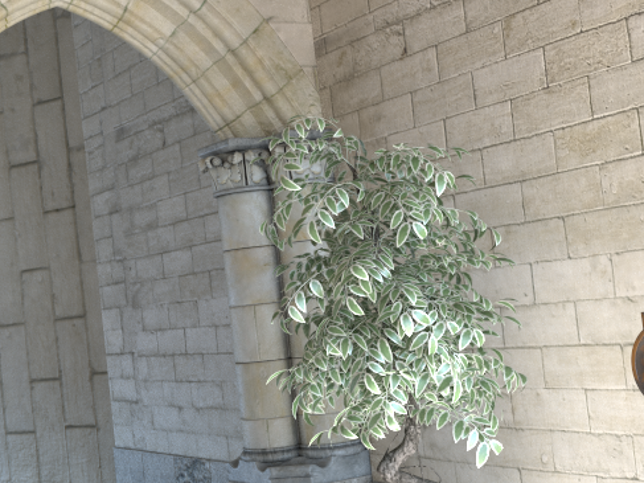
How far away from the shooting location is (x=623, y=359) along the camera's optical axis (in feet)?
12.0

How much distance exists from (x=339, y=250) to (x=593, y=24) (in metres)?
1.03

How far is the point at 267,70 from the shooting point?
4754 mm

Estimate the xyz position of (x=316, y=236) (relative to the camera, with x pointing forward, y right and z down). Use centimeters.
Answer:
(341, -2, -2)

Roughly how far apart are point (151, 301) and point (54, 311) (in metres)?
1.04

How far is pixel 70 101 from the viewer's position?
702 cm

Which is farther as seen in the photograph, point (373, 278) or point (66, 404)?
point (66, 404)

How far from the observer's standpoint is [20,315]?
723 cm

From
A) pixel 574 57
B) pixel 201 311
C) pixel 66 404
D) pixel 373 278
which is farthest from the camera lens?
pixel 66 404

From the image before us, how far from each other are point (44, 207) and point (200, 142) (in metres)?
1.79

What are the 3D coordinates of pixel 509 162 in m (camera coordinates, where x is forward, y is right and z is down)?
(3.99, 0.62, -0.26)

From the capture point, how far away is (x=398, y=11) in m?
4.42

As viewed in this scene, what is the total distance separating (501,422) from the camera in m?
4.11

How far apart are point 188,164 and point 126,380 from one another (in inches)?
59.6

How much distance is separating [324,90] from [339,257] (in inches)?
53.9

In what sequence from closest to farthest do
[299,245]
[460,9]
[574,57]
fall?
[574,57]
[460,9]
[299,245]

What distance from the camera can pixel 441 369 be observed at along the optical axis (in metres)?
3.33

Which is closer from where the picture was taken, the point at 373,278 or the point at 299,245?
the point at 373,278

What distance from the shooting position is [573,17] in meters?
3.72

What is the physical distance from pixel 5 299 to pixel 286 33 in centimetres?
333

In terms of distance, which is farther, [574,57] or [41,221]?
[41,221]

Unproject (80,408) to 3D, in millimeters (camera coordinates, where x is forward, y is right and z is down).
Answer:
(7018, -1469, 1015)

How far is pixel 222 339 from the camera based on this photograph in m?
5.71
